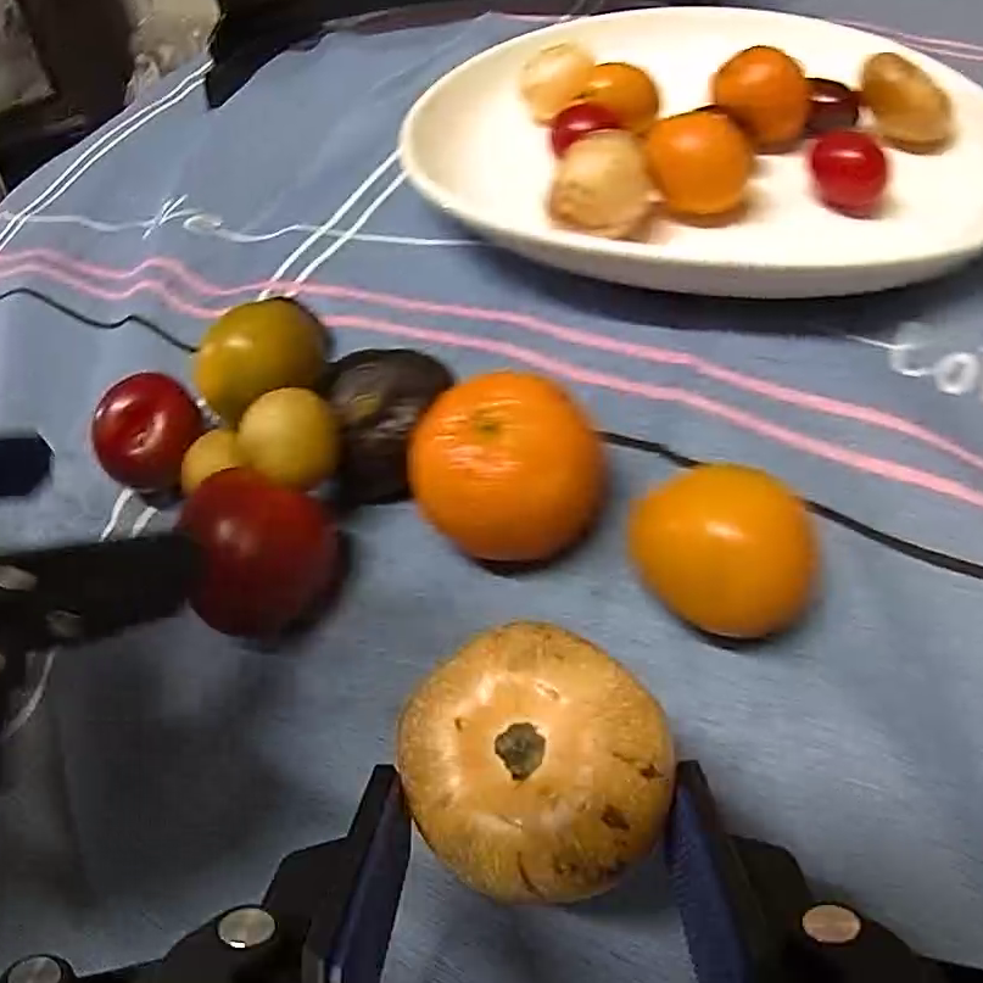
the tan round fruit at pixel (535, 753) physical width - 0.04 meters.
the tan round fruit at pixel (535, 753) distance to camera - 0.11 meters.
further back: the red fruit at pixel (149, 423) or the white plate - The white plate.
